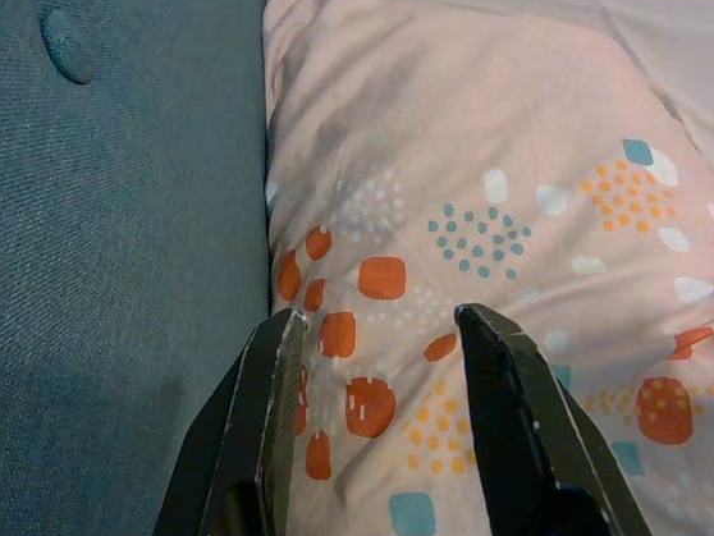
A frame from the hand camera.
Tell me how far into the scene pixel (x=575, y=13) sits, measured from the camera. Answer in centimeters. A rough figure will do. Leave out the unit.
65
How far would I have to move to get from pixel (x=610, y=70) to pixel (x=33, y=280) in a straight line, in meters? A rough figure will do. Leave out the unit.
0.44
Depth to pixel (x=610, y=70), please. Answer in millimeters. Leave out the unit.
427
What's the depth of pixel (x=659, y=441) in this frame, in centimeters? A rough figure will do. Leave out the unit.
29
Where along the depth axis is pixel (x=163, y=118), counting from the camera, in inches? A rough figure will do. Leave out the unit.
9
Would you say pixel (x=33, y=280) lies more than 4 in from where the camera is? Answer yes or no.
Yes
